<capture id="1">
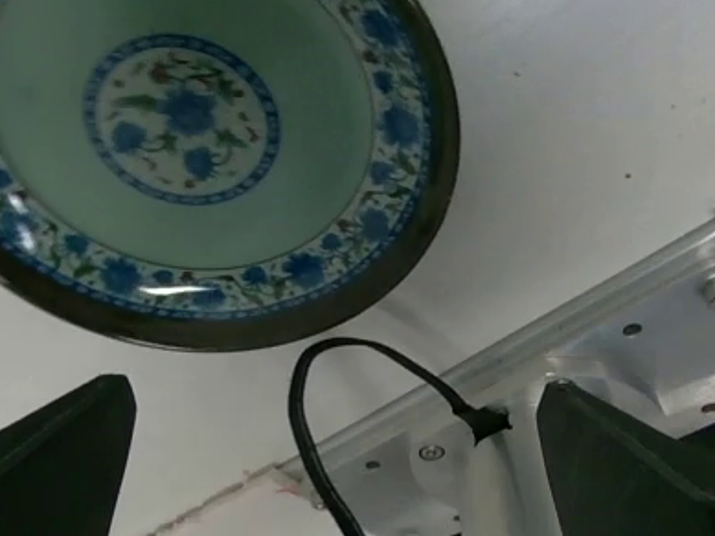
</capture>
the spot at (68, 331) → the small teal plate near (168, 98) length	10.7 centimeters.
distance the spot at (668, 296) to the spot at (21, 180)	20.4 centimeters.
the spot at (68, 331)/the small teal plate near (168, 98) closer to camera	The small teal plate near (168, 98).
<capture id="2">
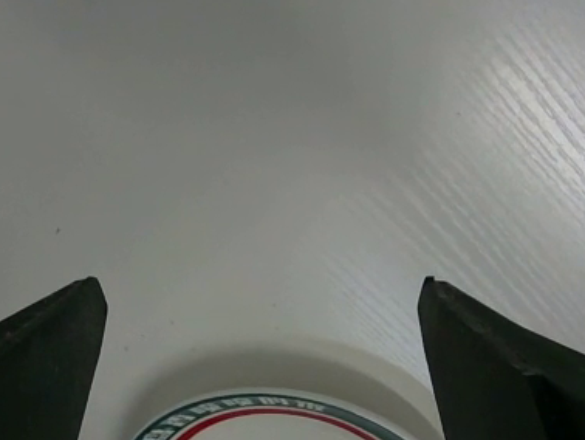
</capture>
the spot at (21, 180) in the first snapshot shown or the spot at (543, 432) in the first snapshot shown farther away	The spot at (21, 180) in the first snapshot shown.
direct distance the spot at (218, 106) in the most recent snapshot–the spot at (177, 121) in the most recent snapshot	2.0 centimeters.
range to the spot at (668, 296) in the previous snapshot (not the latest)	23.5 centimeters.
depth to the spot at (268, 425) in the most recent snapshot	31.3 centimeters.
